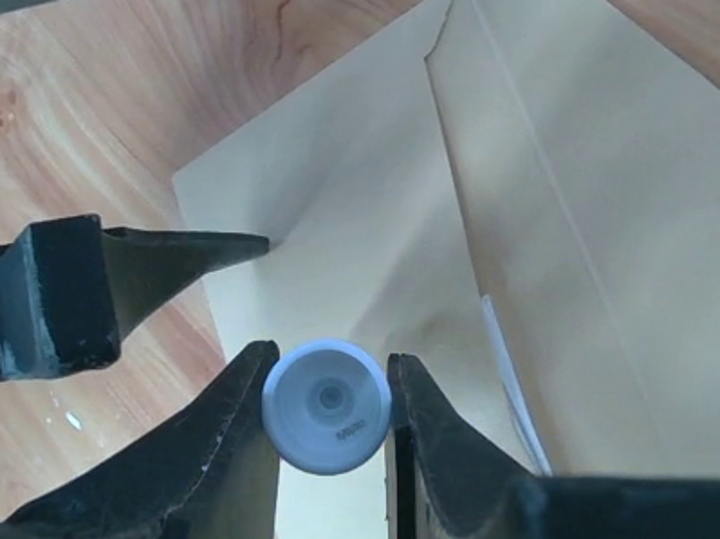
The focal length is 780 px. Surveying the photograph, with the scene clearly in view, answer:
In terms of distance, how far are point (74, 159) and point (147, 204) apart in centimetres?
4.1

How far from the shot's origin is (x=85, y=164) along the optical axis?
27.1 cm

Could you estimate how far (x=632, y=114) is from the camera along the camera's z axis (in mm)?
173

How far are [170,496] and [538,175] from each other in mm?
131

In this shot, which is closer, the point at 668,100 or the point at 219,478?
the point at 219,478

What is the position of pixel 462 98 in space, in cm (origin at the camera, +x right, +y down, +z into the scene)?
(2.6, -4.3, 19.6)

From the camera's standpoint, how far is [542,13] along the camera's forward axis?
18.6cm

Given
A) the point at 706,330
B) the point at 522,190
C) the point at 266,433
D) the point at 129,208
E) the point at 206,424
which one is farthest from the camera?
the point at 129,208

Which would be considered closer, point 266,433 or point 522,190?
point 266,433

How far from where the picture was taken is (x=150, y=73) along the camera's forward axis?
256 millimetres

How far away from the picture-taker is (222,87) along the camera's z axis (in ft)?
0.784

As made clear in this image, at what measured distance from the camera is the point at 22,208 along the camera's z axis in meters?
0.289

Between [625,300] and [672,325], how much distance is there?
0.037ft

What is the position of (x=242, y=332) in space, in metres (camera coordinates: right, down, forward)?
(-0.034, 0.019, 0.229)

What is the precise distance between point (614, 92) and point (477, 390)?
0.252ft

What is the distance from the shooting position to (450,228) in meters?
0.195

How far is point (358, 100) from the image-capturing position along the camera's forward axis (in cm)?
21.1

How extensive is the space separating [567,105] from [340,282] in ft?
0.245

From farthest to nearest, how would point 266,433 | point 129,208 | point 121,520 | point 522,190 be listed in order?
point 129,208 > point 522,190 > point 266,433 > point 121,520

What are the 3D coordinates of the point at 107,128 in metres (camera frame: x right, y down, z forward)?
(-0.086, -0.048, 0.266)

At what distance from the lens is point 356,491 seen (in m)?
0.207

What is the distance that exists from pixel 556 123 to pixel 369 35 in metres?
0.060

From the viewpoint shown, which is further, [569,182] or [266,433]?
[569,182]
